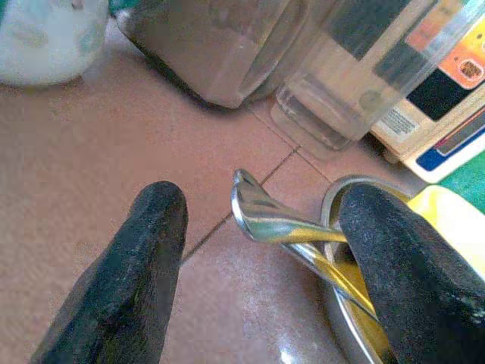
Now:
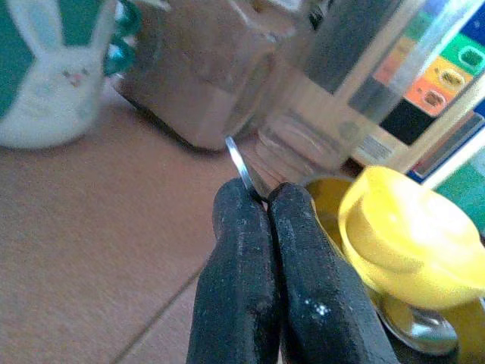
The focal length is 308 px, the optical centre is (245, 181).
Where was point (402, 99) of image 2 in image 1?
[436, 69]
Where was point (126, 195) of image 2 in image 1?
[130, 146]
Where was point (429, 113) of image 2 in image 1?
[463, 85]
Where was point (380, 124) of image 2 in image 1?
[407, 96]
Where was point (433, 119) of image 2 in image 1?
[466, 92]
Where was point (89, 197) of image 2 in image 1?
[88, 144]
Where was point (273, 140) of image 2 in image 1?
[290, 105]
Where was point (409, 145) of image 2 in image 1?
[436, 120]
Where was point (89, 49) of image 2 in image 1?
out of view
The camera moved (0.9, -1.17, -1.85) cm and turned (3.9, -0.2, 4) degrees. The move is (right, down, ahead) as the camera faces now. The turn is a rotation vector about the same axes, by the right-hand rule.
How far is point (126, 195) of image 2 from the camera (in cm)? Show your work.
Match in image 1: (130, 146)
Lens distortion: small
Corrected for the turn = (130, 146) rotated by (-3.9, 0.2, -4) degrees = (130, 175)
Shift in y = 175 - 195 = -20 px
Pixels from centre = 175 - 181 = -6 px
Depth = (focal length × move down - pixels from centre × move ahead) / shift = (308 × (-1.17) - (-6) × (-1.85)) / (-20) = (-360.36 - 11.1) / (-20) = -371.46 / (-20) = 18.6 cm
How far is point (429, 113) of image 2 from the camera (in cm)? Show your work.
Match in image 1: (463, 85)
Lens distortion: small
Corrected for the turn = (463, 85) rotated by (-3.9, 0.2, -4) degrees = (454, 93)
Shift in x = 454 - 429 = 25 px
Pixels from centre = 454 - 245 = 209 px
Depth = (focal length × move right - pixels from centre × move ahead) / shift = (308 × 0.9 - 209 × (-1.85)) / 25 = (277.2 - (-386.65)) / 25 = 663.85 / 25 = 26.6 cm
